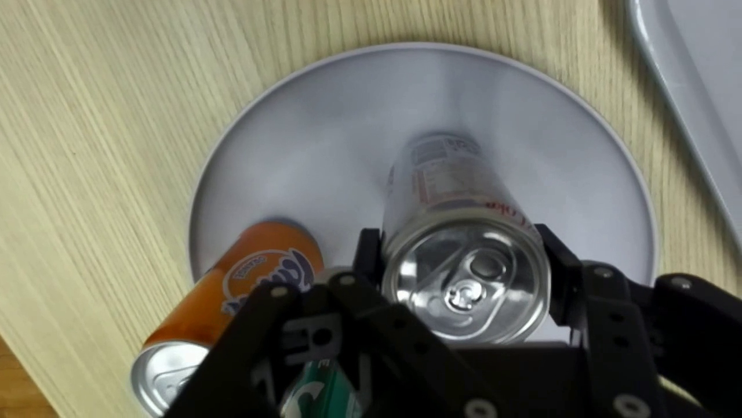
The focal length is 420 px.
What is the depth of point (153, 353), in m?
0.164
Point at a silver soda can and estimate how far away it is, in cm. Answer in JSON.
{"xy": [467, 274], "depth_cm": 13.8}
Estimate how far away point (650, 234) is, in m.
0.219
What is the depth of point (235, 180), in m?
0.238
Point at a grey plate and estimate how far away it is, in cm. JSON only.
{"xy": [299, 161], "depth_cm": 23.4}
